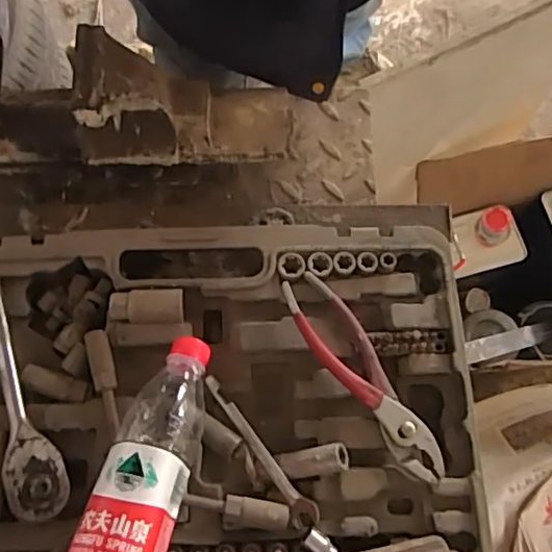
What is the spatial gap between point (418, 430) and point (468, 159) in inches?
25.71

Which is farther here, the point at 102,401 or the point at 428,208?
the point at 428,208

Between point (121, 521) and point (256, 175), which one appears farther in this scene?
point (256, 175)

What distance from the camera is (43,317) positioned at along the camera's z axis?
1.793 ft

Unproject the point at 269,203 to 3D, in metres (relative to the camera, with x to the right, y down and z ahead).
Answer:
(-0.007, -0.073, 0.612)

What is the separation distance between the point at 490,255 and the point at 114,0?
116.6cm

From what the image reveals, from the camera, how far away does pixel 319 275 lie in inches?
21.13

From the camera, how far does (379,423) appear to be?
1.631ft

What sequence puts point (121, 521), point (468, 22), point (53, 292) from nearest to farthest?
point (121, 521)
point (53, 292)
point (468, 22)

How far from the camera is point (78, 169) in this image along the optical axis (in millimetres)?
589

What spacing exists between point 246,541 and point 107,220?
316 millimetres

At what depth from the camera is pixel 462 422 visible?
20.07 inches

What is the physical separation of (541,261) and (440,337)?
601 millimetres

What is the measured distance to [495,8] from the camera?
1.610m

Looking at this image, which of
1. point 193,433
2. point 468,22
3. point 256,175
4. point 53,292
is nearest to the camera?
point 193,433

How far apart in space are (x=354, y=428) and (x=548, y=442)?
56.5cm

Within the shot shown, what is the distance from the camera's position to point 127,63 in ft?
1.643

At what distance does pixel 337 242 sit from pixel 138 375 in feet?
0.682

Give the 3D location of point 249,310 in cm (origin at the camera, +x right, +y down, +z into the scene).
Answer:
(-2.3, 3.0, 53.0)

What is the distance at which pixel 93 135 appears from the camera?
0.548 meters

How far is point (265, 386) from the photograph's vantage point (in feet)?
1.735

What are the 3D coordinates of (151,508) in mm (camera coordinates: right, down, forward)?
(-83, 155, 411)

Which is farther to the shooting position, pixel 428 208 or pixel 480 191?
pixel 480 191
